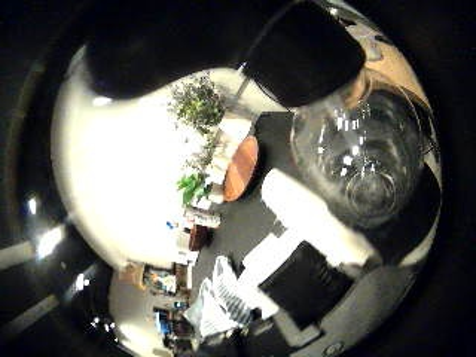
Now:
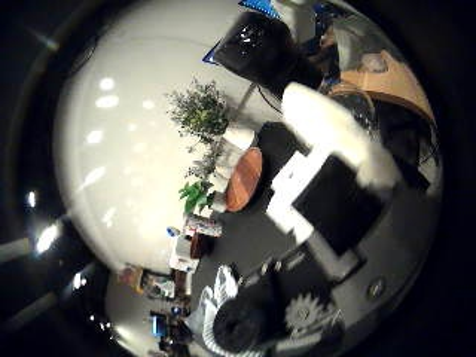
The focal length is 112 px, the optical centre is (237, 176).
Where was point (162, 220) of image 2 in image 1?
[162, 214]
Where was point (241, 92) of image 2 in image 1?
[238, 82]
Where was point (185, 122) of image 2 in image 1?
[180, 114]
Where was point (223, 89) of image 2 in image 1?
[219, 80]
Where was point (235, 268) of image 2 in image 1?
[233, 257]
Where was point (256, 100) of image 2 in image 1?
[253, 90]
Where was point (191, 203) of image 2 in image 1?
[188, 194]
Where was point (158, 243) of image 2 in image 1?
[158, 237]
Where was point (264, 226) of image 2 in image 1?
[259, 215]
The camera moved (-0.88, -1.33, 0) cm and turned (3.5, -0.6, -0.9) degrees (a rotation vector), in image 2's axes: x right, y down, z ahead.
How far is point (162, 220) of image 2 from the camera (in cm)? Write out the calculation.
Match in image 1: (162, 214)
Lens distortion: too large to triangulate
Depth by eye ≈ 81.4 cm
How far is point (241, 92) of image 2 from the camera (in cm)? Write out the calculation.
Match in image 1: (238, 82)
Lens distortion: too large to triangulate
Depth by eye ≈ 49.8 cm
